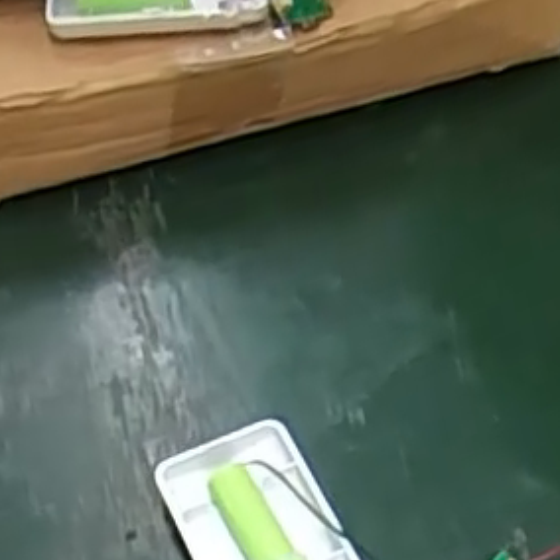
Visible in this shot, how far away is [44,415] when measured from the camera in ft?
1.264

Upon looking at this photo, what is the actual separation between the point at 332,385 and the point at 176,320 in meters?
0.062

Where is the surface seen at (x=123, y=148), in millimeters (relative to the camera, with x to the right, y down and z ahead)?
(-60, -50, 437)

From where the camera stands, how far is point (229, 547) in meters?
0.343

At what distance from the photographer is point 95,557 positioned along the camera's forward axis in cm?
34.8

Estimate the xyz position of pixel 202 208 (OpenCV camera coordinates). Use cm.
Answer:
(-3.1, -2.8, 44.8)

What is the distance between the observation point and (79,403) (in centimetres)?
38.7

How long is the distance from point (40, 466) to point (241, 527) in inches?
2.90

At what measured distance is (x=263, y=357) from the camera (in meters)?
0.398

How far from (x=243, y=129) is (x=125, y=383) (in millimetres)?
120

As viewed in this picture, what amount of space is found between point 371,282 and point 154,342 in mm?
84

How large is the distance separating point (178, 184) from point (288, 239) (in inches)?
2.03

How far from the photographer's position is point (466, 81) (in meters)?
0.487

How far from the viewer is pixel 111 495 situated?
36.3 cm

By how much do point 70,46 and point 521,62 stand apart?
19.3 cm

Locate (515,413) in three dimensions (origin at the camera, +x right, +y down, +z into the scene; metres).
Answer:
(0.081, 0.046, 0.380)

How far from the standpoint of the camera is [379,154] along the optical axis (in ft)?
1.538

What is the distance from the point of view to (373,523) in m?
0.354
